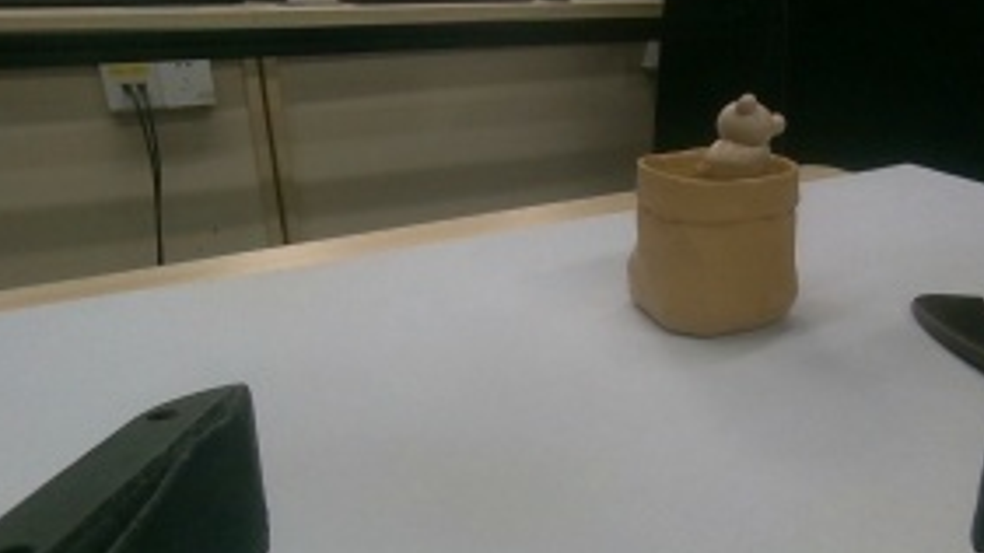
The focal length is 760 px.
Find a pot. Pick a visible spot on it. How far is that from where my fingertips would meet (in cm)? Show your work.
Where the fingertips would meet: pixel (608, 415), depth ≈ 11.4 cm
Pot: pixel (712, 250), depth ≈ 35.0 cm
Ahead = object depth − fingertip depth = 35.0 − 11.4 = 23.6 cm
Right of the fingertips ≈ 6.8 cm
Down from the fingertips ≈ -6.0 cm
Distance = √(ahead² + right² + down²) = √(23.6² + 6.8² + (-6.0)²) = 25.3 cm
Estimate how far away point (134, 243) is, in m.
1.389
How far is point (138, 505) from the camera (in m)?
0.066
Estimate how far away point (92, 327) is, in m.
0.370
